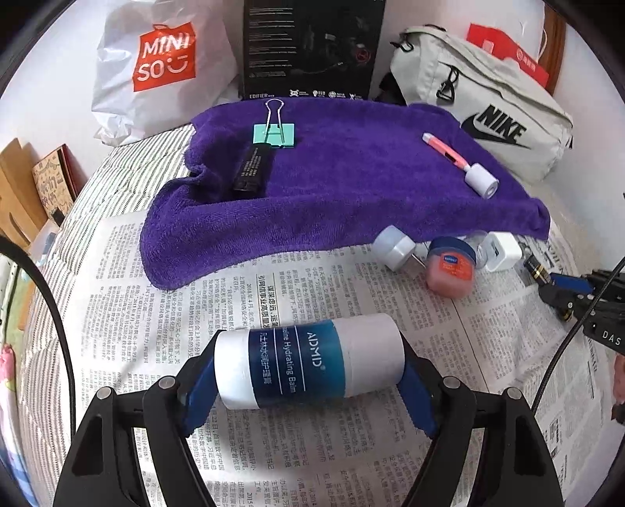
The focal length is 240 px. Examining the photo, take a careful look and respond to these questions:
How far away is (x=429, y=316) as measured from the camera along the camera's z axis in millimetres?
134

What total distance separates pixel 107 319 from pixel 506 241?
0.30 metres

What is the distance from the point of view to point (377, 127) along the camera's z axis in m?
0.27

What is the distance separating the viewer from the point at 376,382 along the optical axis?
88mm

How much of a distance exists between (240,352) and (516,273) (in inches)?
9.04

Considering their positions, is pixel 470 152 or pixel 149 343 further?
pixel 470 152

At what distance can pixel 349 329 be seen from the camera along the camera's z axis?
9.4cm

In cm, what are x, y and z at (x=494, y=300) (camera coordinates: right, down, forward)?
(14.1, 2.2, 14.2)

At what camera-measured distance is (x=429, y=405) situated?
6.3 centimetres

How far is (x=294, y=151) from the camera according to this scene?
21.6cm

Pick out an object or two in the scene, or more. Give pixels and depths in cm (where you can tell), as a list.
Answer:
- white tape roll [481,182]: 19.2 cm
- Vaseline jar [449,265]: 13.3 cm
- Miniso bag [156,70]
- black box [313,47]
- grey cap [393,248]: 13.6 cm
- purple towel [352,176]: 19.8 cm

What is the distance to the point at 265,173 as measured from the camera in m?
0.19

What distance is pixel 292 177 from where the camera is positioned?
0.19 m

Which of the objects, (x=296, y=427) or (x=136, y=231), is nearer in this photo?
(x=296, y=427)

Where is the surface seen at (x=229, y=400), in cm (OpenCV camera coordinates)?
(-3.1, 5.1, 8.1)

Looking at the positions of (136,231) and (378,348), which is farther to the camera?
(136,231)

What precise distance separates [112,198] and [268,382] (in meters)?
0.25

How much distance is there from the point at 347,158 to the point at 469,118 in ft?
0.83
